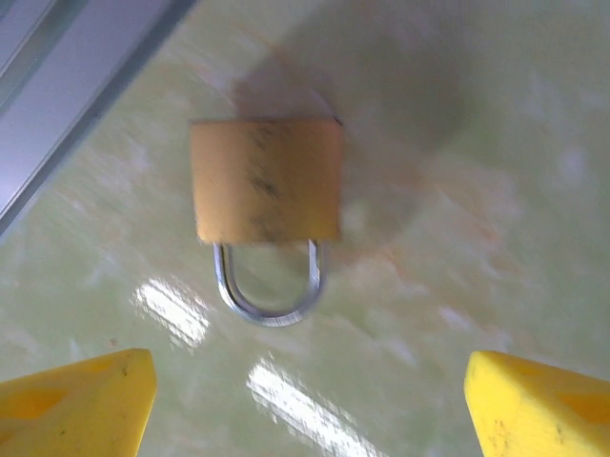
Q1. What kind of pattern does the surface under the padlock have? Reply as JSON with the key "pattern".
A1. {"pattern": "marbled"}

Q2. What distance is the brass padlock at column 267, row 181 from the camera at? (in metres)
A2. It's about 0.115m away.

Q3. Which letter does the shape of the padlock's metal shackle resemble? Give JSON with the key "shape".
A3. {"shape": "U"}

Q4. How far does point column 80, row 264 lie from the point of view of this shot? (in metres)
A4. Around 0.137m.

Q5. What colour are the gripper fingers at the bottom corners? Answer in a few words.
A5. Bright yellow

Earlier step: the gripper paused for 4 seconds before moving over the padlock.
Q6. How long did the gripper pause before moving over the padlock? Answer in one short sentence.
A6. The gripper paused for 4 seconds.

